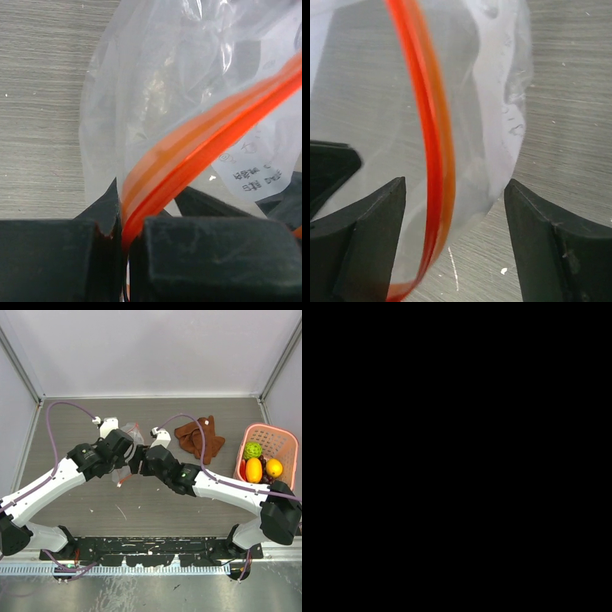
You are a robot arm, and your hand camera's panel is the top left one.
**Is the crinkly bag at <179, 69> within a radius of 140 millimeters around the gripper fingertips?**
No.

